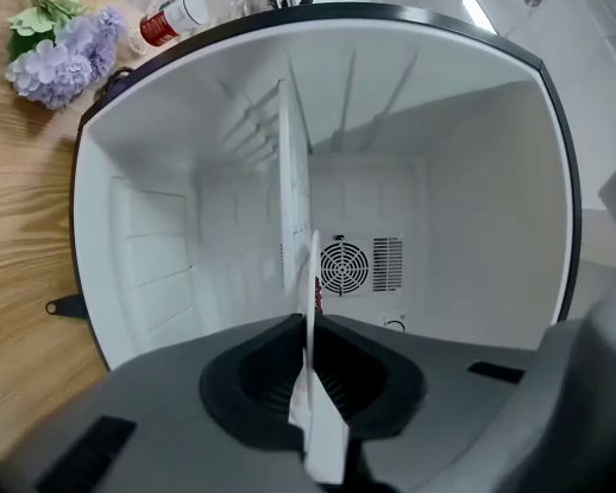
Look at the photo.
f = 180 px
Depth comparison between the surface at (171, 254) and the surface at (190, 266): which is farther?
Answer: Of the surface at (171, 254) and the surface at (190, 266), the one with the larger depth is the surface at (190, 266).
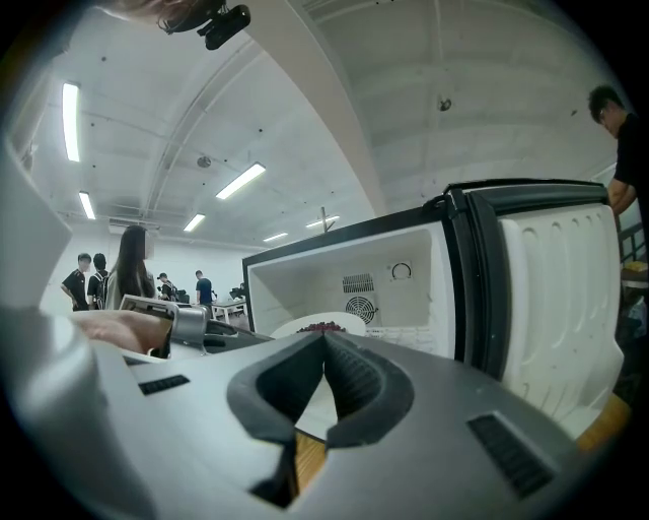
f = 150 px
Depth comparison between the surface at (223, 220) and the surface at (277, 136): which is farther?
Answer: Of the surface at (223, 220) and the surface at (277, 136), the one with the larger depth is the surface at (223, 220).
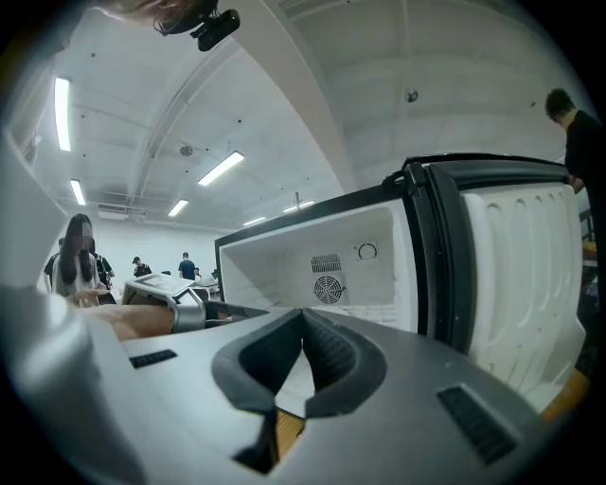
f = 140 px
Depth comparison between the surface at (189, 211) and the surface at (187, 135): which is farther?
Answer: Of the surface at (189, 211) and the surface at (187, 135), the one with the larger depth is the surface at (189, 211).
